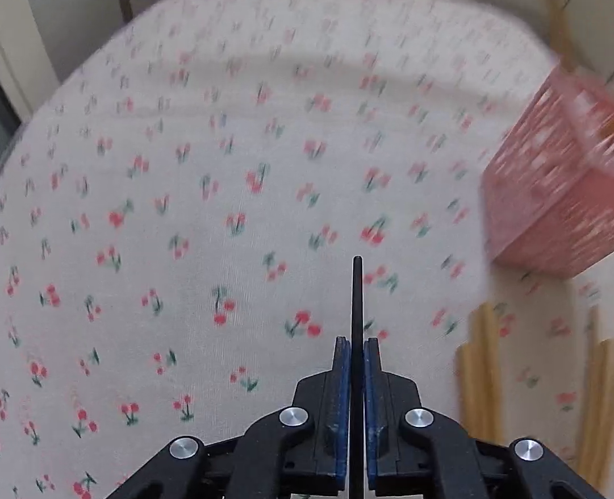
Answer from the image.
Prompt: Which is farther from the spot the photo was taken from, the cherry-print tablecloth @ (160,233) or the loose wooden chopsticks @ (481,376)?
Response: cherry-print tablecloth

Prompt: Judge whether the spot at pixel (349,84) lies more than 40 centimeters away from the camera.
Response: No

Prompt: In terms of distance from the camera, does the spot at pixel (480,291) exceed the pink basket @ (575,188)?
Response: Yes

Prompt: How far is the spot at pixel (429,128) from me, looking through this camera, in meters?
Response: 0.227

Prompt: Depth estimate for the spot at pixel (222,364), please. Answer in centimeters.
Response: 15.2

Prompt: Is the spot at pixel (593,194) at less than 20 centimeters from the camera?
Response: Yes

